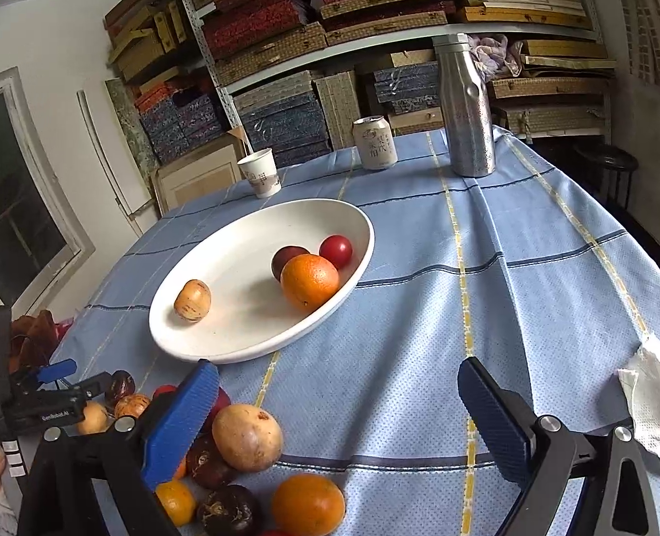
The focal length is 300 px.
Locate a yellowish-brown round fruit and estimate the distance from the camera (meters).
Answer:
(247, 437), 0.144 meters

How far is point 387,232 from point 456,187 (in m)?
0.133

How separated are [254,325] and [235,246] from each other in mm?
164

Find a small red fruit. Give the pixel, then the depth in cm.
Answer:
[336,251], 27.8 cm

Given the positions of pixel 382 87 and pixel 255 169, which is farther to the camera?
pixel 382 87

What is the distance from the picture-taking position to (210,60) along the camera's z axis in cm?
110.7

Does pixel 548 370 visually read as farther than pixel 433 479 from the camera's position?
Yes

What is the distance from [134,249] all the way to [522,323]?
0.739 metres

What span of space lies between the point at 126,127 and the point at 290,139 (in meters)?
1.003

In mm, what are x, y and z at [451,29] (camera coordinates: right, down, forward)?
(499, -1016, 892)

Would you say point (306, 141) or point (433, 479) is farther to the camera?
point (306, 141)

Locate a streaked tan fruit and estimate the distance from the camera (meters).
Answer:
(192, 300), 0.276 meters

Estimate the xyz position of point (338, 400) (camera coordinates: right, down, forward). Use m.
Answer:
(0.005, 0.089, 0.188)

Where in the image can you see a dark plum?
(284, 256)

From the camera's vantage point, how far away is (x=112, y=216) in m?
1.266

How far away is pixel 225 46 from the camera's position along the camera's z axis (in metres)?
0.993

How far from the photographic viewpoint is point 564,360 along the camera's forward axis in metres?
0.145

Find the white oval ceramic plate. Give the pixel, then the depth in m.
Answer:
[221,334], 0.264 m

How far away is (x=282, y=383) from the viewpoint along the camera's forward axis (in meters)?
0.213

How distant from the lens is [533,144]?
1068 millimetres

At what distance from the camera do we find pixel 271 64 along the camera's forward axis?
1103 millimetres

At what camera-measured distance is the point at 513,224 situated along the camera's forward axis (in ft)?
0.894
